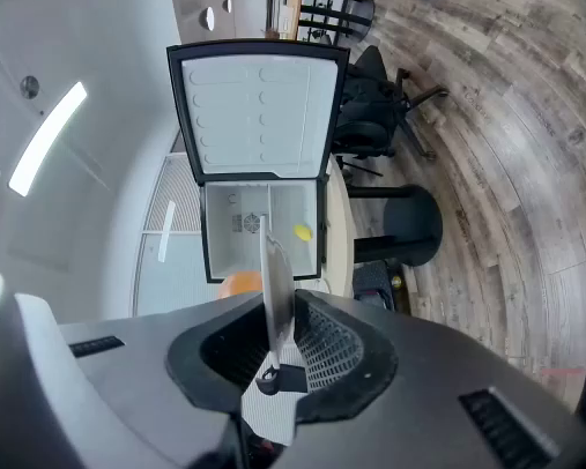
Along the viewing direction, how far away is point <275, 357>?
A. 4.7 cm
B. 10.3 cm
B. 10.3 cm
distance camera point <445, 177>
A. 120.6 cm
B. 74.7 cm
B. 74.7 cm
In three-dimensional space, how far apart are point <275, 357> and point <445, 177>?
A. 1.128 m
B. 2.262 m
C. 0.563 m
A. 1.128 m
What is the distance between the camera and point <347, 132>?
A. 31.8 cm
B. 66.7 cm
B. 66.7 cm
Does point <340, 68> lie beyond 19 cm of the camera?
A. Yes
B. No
A. Yes
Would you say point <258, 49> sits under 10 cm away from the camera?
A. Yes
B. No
B. No
